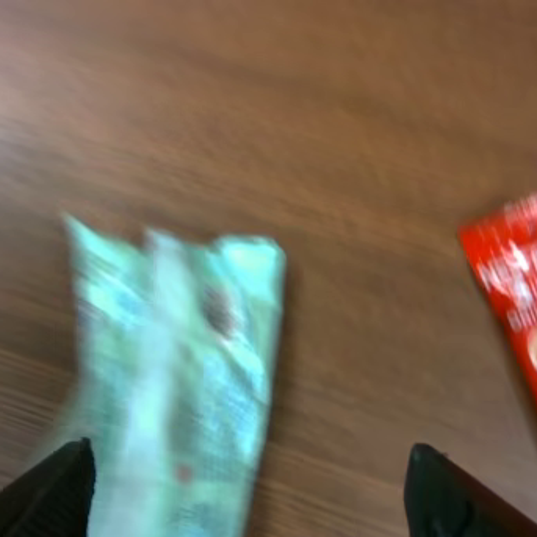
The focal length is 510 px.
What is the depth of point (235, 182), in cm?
20.1
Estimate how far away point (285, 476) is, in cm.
18.3
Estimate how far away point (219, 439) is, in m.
0.185
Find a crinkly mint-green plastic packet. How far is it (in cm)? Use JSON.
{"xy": [171, 376], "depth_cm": 18.9}
